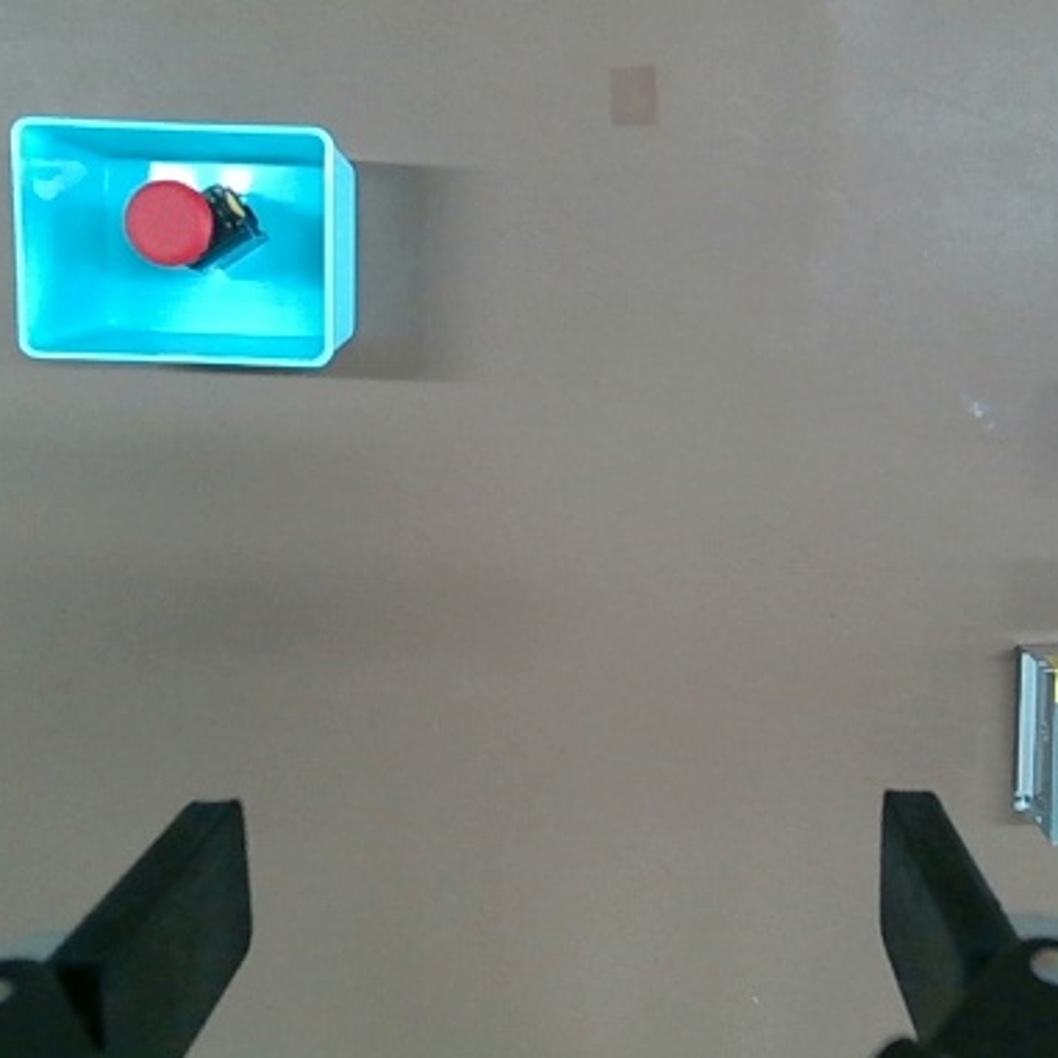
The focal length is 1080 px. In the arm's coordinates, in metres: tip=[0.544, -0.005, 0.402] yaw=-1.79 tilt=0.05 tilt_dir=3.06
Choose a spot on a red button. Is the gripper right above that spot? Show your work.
Red button: pixel (170, 223)
Spot straight below the gripper: (615, 426)
Offset right in the image: about -0.194 m
Offset up in the image: about 0.107 m
Image right, in the arm's axes = (cos(yaw), sin(yaw)) = (cos(-1.79), sin(-1.79)) = (-0.217, -0.976)
Image up, in the arm's axes = (-sin(yaw), cos(yaw)) = (0.976, -0.217)
Move = offset right * image right + offset up * image up = -0.194 * (-0.217, -0.976) + 0.107 * (0.976, -0.217) = (0.147, 0.166) m
New position = tip + move = (0.544, -0.005) + (0.147, 0.166) = (0.691, 0.161) m
Length of the move = sqrt(0.147^2 + 0.166^2) = 0.222 m
Lined up (within 0.02 m)? 0.222 >= 0.02, so no
